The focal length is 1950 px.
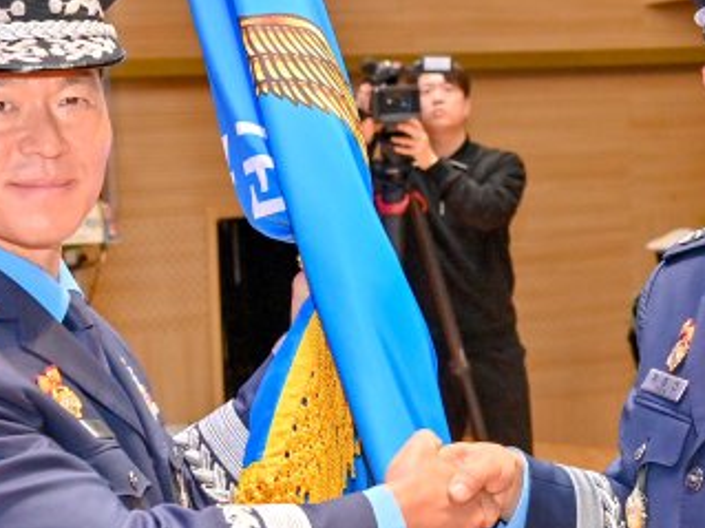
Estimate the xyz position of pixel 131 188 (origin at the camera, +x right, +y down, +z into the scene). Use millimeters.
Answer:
(-1037, -352, 9209)

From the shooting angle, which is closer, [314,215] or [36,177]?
[36,177]

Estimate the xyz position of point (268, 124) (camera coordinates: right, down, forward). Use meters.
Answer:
(-0.11, -0.18, 2.48)

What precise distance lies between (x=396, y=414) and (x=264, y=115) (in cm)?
42

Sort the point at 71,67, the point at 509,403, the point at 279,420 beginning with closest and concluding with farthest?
the point at 71,67
the point at 279,420
the point at 509,403

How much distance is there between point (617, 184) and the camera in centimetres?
1015

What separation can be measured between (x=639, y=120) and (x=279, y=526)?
8.51 m

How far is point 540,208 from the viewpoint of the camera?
32.7 feet

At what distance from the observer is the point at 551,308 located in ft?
32.8

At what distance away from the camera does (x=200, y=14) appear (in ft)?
8.41

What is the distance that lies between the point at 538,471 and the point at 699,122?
27.1ft

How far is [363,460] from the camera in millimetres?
2455

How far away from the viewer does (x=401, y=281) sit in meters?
2.51

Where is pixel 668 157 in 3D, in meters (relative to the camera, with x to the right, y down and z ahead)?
(1.66, -0.56, 10.27)

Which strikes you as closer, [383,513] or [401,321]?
[383,513]

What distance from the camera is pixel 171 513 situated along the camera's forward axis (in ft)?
6.25

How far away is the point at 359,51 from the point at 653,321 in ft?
24.4

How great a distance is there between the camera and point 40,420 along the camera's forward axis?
1.91 m

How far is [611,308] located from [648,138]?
0.92 metres

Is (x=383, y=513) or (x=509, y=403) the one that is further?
(x=509, y=403)

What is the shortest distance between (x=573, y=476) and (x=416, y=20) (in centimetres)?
755

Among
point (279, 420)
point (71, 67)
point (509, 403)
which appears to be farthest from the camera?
point (509, 403)

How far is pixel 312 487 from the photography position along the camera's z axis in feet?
7.88
